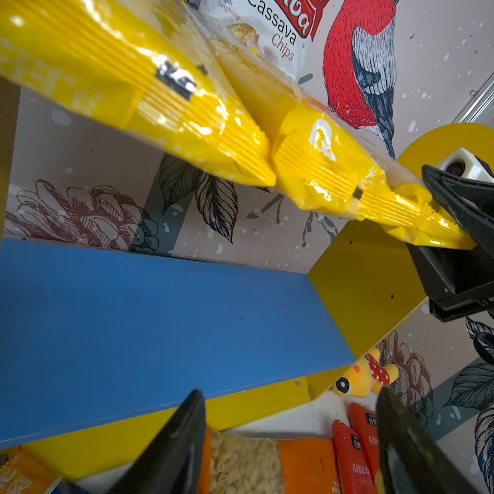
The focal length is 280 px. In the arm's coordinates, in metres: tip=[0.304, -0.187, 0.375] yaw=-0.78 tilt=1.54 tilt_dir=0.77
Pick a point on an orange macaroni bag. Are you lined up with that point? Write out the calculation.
Orange macaroni bag: at (119, 59)
Spot straight below the gripper: below the picture
Error right in the picture ≈ -0.083 m
Error up in the picture ≈ 0.019 m
Picture right, in the arm's axes = (cos(yaw), sin(yaw)) = (cos(-0.78), sin(-0.78)) = (0.711, -0.703)
Picture up, in the arm's axes = (-sin(yaw), cos(yaw)) = (0.703, 0.711)
Move = error right · picture right + error up · picture up = -0.083 · (0.711, -0.703) + 0.019 · (0.703, 0.711) = (-0.046, 0.072) m
Target = tip + move = (0.304, -0.187) + (-0.046, 0.072) = (0.258, -0.115) m
Distance to move = √((-0.046)² + 0.072²) = 0.085 m
Lined up (within 0.02 m)? 0.085 ≥ 0.02, so no
